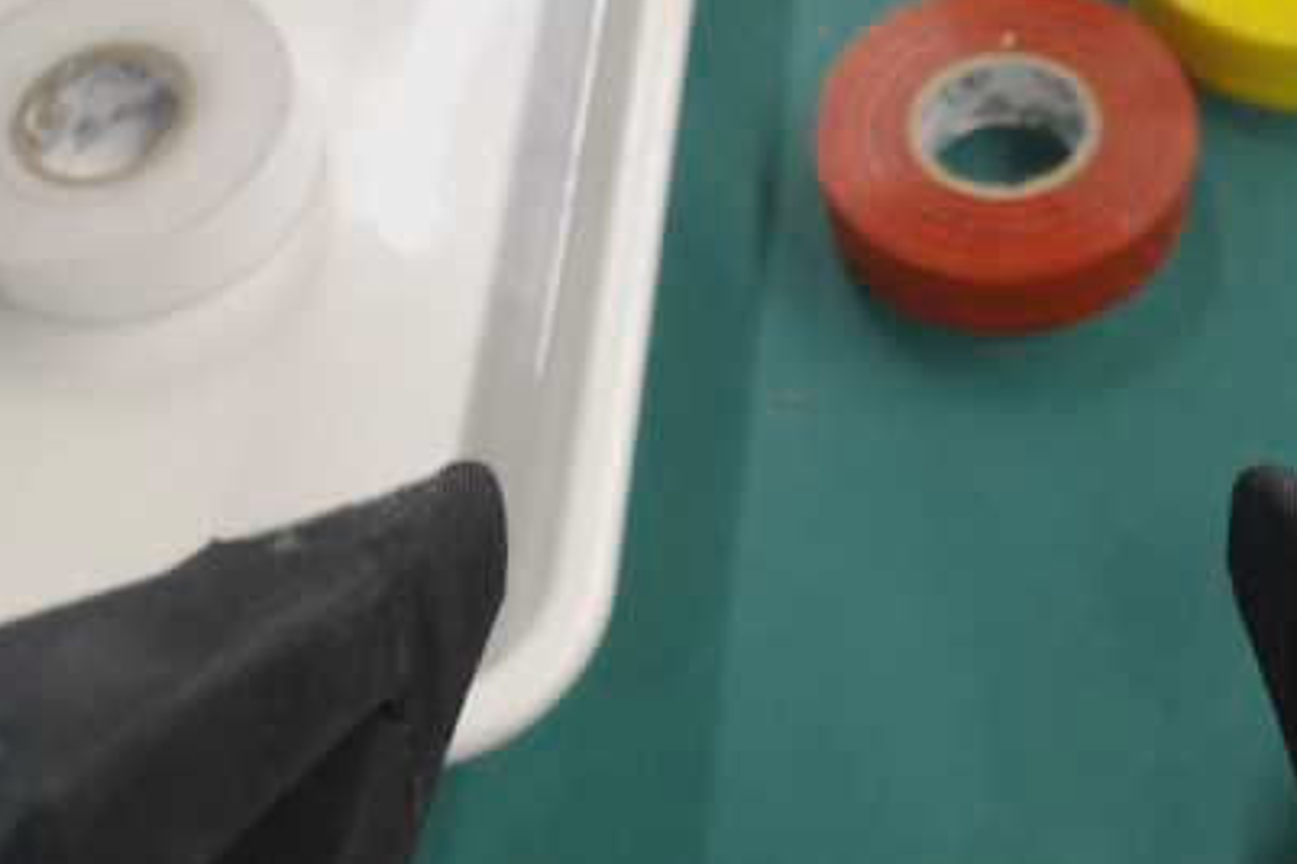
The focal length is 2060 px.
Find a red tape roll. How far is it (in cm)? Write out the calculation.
Pixel: (1039, 254)
Edge pixels: (819, 158), (1198, 158)
Apparent size = 1198 - 819 = 379 px
Physical size ≈ 7.2 cm
Depth = focal length · physical size / apparent size = 2060 · 7.2 / 379 = 39.1 cm
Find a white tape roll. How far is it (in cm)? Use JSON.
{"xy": [118, 150], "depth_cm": 41.1}
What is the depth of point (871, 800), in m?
0.35
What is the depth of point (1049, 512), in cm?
37.4
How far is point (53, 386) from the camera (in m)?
0.40
